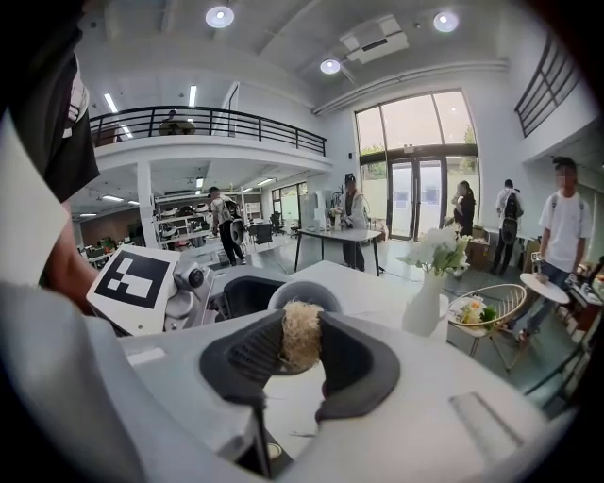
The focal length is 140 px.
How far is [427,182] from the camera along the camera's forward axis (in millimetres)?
2946

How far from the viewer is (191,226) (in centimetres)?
328.2

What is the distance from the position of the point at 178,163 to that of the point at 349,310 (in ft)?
14.12

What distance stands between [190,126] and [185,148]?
2.686ft

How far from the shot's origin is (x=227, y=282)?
142 mm

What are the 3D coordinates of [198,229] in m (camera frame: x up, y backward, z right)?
(0.325, -3.432, -2.897)

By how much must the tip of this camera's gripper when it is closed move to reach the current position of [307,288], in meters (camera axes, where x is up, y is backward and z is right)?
(0.002, -0.044, 0.011)

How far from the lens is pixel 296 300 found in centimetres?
15.1

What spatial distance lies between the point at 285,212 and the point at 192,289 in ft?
19.22

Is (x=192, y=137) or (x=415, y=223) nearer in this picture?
(x=192, y=137)

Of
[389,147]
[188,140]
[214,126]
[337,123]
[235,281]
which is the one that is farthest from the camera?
[337,123]

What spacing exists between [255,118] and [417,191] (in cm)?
484.0

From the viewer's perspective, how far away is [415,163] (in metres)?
3.02

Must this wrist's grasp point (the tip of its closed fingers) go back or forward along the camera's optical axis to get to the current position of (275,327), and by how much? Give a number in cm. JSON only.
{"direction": "back", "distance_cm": 2.1}

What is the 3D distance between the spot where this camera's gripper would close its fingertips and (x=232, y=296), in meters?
0.08

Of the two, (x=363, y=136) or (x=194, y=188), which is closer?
(x=363, y=136)

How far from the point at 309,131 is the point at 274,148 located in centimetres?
179.8

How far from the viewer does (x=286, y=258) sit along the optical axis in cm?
334.1

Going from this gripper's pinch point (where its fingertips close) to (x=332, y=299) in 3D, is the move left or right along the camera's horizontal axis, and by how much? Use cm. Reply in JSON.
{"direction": "right", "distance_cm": 3.8}

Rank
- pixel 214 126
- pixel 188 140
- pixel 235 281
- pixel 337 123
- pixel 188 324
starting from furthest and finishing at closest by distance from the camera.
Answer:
pixel 337 123 > pixel 214 126 > pixel 188 140 > pixel 235 281 > pixel 188 324

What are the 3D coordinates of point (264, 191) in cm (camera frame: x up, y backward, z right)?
(214.0, -575.0, -163.2)

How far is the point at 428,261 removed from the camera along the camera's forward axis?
246mm

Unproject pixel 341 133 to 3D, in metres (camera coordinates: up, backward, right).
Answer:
(3.669, -4.078, 1.288)

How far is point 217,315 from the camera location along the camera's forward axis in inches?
4.67

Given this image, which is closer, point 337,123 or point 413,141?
point 413,141

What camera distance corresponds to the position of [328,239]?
1762 millimetres

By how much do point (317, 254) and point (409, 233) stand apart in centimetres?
281.8
